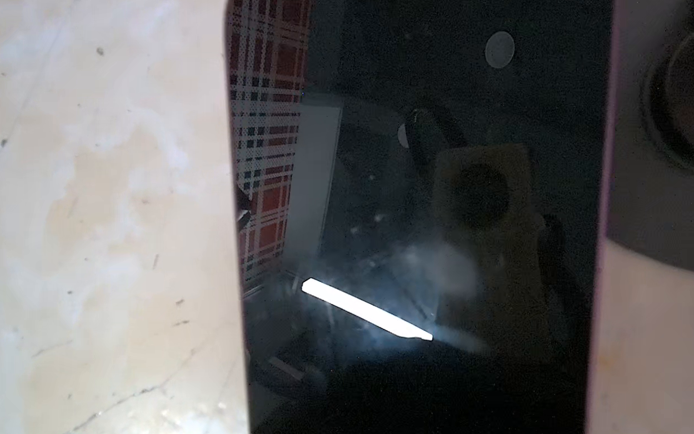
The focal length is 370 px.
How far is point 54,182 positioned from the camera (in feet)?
0.381

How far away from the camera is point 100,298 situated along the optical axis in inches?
4.35

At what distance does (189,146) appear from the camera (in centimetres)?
11.1

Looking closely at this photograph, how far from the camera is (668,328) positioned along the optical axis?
0.084 meters

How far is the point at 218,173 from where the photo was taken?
10.9 cm

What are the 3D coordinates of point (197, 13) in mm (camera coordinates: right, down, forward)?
(-39, -51, 114)

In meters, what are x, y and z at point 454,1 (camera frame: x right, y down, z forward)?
(0.023, -0.041, 0.079)

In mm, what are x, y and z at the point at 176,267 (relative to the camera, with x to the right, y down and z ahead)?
(-45, 13, 108)

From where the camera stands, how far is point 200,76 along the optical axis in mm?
112

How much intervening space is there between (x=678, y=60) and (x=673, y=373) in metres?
0.075

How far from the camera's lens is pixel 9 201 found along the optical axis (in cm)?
11.8

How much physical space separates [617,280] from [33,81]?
0.544 ft

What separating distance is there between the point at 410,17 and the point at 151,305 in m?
0.094

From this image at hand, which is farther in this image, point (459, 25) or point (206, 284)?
point (206, 284)

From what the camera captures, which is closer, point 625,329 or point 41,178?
point 625,329

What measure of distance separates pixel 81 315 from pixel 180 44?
74mm

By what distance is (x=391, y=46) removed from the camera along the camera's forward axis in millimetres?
84

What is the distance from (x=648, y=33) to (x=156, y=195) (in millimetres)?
138

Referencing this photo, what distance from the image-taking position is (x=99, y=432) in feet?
0.350

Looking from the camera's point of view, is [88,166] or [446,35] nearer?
[446,35]
